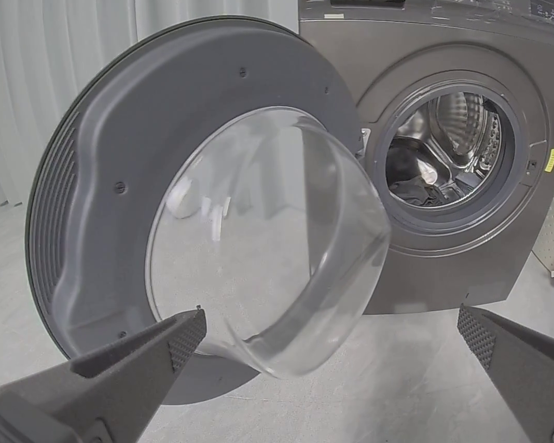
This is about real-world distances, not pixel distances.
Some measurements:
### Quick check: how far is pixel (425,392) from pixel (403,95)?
roughly 0.646 m

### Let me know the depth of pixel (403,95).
roughly 0.392 m

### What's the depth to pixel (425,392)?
roughly 0.519 m

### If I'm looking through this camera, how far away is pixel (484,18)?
roughly 0.270 m

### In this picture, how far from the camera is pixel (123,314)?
roughly 0.197 m

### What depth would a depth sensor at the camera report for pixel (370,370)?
roughly 0.598 m

